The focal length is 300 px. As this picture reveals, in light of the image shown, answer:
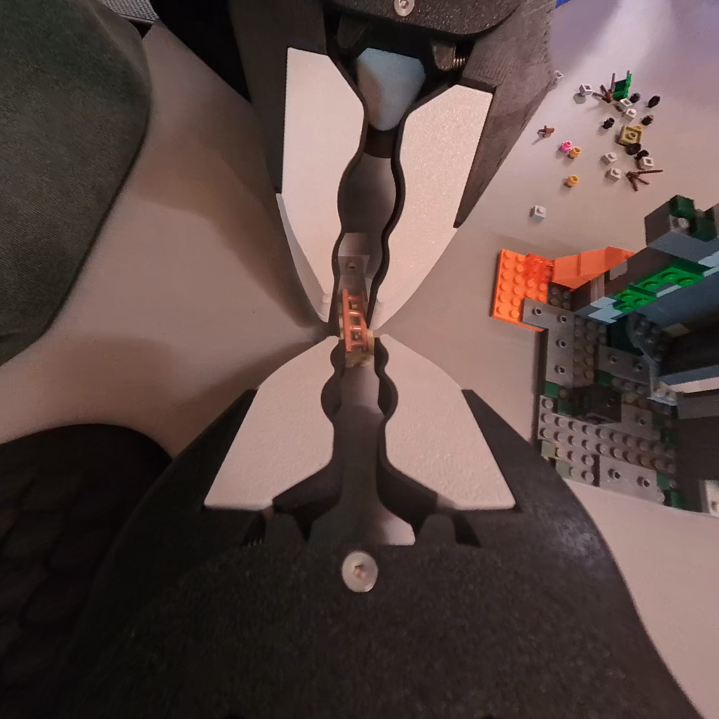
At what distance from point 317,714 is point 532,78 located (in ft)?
0.510

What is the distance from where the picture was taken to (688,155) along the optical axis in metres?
0.249

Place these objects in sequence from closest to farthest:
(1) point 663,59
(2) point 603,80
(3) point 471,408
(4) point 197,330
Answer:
(3) point 471,408, (4) point 197,330, (2) point 603,80, (1) point 663,59

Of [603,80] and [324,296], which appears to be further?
[603,80]

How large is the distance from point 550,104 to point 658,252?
18.9 centimetres

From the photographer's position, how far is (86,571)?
108 millimetres

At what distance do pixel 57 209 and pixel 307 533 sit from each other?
0.629 ft

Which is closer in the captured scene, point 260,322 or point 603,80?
point 260,322

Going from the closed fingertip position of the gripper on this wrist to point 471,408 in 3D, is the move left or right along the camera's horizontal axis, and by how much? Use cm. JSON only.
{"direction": "right", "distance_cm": 3.3}

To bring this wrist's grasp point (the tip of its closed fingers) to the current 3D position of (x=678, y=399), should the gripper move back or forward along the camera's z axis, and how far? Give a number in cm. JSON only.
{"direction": "forward", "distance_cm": 2.8}

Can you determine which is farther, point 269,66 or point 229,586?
point 269,66

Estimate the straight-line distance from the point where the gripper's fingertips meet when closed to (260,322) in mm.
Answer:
57

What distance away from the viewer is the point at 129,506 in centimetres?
11.7

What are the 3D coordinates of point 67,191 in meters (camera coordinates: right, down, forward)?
(-0.142, -0.081, 0.146)

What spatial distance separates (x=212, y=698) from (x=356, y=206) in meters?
0.207

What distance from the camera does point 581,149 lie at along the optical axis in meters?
0.234

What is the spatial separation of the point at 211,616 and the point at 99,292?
17.3cm

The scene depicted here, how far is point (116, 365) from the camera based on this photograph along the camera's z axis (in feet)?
0.479

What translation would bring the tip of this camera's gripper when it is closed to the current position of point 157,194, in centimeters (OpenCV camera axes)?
(-11.7, -8.7, 3.1)

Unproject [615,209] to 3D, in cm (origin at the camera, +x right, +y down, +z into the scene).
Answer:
(18.7, -10.9, 22.0)

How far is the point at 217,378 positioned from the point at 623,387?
22.5cm

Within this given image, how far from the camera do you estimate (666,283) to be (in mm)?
140

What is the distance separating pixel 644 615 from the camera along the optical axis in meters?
0.145

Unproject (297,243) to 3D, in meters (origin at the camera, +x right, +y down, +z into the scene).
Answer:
(-0.024, -0.046, 0.119)

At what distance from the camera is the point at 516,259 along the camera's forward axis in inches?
7.48

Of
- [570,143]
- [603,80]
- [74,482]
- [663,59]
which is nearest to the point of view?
[74,482]

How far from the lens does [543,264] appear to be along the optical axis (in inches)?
7.47
